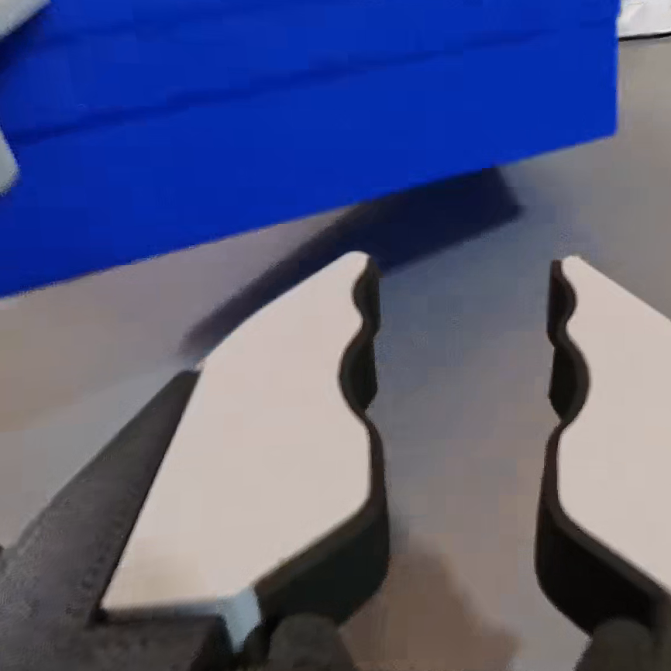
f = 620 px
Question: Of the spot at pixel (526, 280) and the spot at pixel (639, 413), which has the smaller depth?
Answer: spot at pixel (639, 413)

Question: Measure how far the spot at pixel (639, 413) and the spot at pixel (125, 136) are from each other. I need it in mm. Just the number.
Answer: 205

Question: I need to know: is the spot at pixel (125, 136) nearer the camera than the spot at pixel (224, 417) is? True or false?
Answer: False.

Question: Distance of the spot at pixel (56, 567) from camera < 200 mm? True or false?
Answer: True.

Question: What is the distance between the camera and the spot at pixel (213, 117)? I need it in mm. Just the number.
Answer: 236

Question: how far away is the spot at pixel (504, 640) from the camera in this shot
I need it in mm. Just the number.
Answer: 201

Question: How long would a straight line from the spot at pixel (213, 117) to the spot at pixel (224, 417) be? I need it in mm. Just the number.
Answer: 172

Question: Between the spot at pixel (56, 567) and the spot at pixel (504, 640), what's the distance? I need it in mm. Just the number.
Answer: 168

